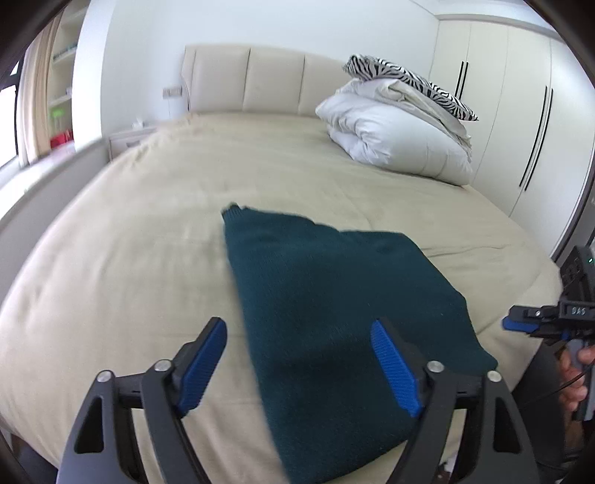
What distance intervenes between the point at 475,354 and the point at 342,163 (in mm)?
604

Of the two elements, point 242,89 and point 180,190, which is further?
point 242,89

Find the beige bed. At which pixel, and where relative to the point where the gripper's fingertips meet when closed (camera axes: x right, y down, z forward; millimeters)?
[149, 242], offset (-185, -52, 109)

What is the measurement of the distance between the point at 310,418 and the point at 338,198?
37.8 cm

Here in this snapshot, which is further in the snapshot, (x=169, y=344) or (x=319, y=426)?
(x=169, y=344)

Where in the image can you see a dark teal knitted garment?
(335, 298)

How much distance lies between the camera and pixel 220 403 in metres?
0.13

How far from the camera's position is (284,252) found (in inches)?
8.97

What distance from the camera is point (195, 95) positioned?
49.94 inches

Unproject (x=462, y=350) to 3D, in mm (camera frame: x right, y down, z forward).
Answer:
(155, 88, 160)

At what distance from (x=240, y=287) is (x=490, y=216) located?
2.996 feet

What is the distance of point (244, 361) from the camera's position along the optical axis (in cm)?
16.0

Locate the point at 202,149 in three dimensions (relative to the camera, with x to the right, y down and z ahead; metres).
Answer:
(-0.277, -0.311, 0.566)

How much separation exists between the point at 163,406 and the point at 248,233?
0.714 ft

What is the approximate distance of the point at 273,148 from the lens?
25.24 inches

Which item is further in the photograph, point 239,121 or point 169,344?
point 239,121

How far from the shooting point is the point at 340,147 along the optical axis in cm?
84.1

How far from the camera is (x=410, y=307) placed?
0.641 feet

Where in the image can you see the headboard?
[253, 82]

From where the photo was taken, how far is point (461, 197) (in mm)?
682
